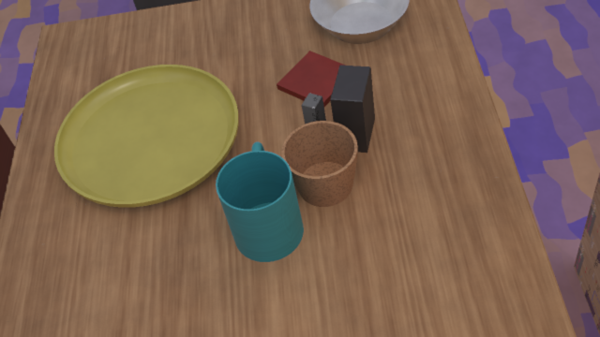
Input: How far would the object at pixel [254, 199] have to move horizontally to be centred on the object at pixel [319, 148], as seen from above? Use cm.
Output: 8.2 centimetres
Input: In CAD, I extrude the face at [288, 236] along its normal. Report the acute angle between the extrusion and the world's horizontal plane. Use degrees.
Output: 0°
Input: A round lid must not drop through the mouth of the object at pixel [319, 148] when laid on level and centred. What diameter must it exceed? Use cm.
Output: 7.1 centimetres
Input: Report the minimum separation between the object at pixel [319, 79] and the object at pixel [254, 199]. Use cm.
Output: 12.0 centimetres
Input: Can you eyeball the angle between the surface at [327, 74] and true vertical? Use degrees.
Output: 90°
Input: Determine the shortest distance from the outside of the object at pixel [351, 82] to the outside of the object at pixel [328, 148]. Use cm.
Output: 1.1 centimetres
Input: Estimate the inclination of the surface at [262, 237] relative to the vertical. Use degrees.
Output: 0°
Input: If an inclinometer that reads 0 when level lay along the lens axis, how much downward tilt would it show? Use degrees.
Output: 50°
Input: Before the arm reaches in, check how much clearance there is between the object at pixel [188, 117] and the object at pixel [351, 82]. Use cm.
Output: 11.4 centimetres
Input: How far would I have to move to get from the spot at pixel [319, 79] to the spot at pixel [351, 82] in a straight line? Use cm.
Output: 12.1 centimetres
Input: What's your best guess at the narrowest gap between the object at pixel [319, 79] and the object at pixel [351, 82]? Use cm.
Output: 3.1 centimetres
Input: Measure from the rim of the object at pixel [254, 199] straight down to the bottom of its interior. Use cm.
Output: 8.3 centimetres
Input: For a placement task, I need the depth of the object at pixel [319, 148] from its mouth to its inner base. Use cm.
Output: 5.4 centimetres
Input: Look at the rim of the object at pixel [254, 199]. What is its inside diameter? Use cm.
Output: 6.9 centimetres
